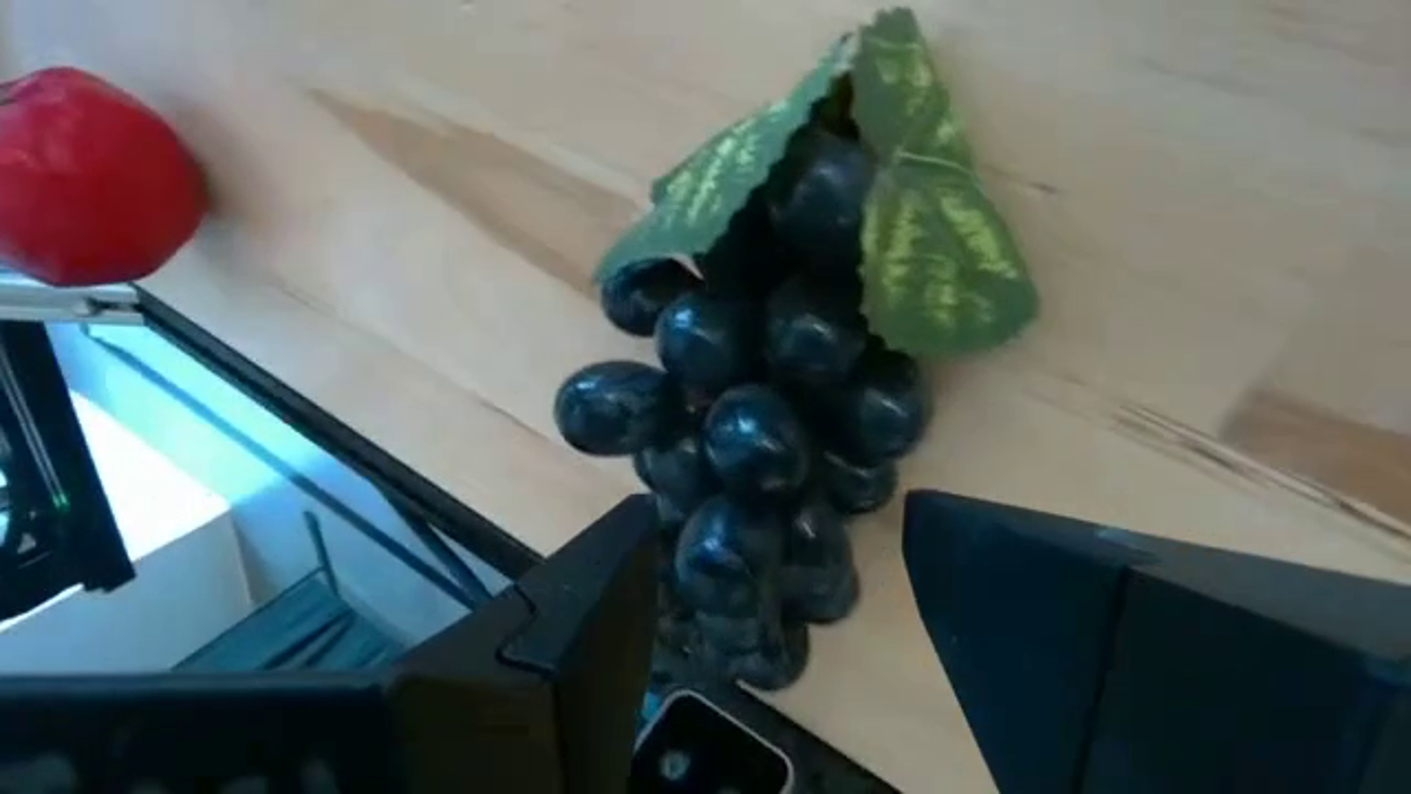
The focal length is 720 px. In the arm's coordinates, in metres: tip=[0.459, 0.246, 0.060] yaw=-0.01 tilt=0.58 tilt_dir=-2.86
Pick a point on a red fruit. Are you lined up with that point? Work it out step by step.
Red fruit: pixel (100, 175)
Spot straight below the gripper: (847, 451)
Gap right in the image ~ -0.232 m
Gap up in the image ~ 0.024 m
Image right, in the arm's axes = (cos(yaw), sin(yaw)) = (cos(-0.01), sin(-0.01)) = (1.000, -0.010)
Image up, in the arm's axes = (-sin(yaw), cos(yaw)) = (0.010, 1.000)
Move = gap right * image right + gap up * image up = -0.232 * (1.000, -0.010) + 0.024 * (0.010, 1.000) = (-0.232, 0.026) m
Target = tip + move = (0.459, 0.246) + (-0.232, 0.026) = (0.227, 0.272) m
Distance to move = sqrt((-0.232)**2 + 0.026**2) = 0.233 m
Lined up (within 0.02 m)? 0.233 >= 0.02, so no
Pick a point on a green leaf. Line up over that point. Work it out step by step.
Green leaf: pixel (949, 287)
Spot straight below the gripper: (847, 451)
Gap right in the image ~ 0.010 m
Gap up in the image ~ 0.029 m
Image right, in the arm's axes = (cos(yaw), sin(yaw)) = (cos(-0.01), sin(-0.01)) = (1.000, -0.010)
Image up, in the arm's axes = (-sin(yaw), cos(yaw)) = (0.010, 1.000)
Move = gap right * image right + gap up * image up = 0.010 * (1.000, -0.010) + 0.029 * (0.010, 1.000) = (0.010, 0.029) m
Target = tip + move = (0.459, 0.246) + (0.010, 0.029) = (0.469, 0.275) m
Distance to move = sqrt(0.010**2 + 0.029**2) = 0.031 m
Lined up already (within 0.02 m)? 0.031 >= 0.02, so no
